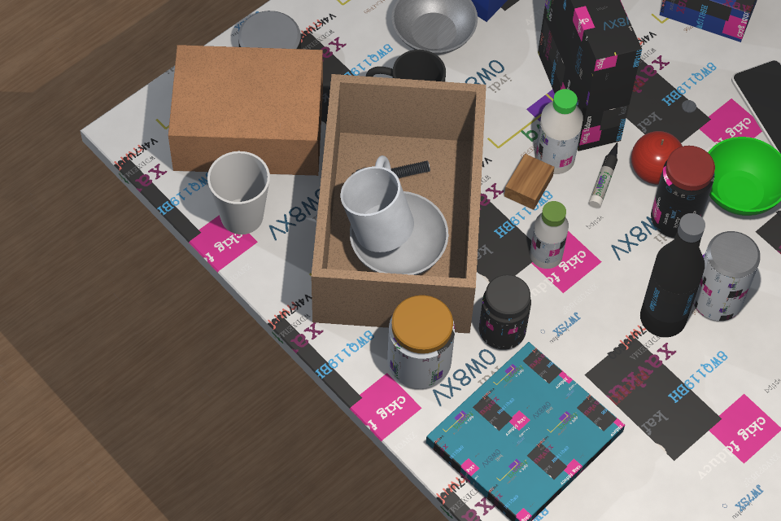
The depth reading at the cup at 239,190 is 2.48 m.
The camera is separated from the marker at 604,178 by 2.50 m.
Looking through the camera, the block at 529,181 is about 2.49 m away.
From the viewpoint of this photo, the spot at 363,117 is 2.51 m away.
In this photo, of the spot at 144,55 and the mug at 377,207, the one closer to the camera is the mug at 377,207.
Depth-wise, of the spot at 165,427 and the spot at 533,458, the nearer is the spot at 533,458.
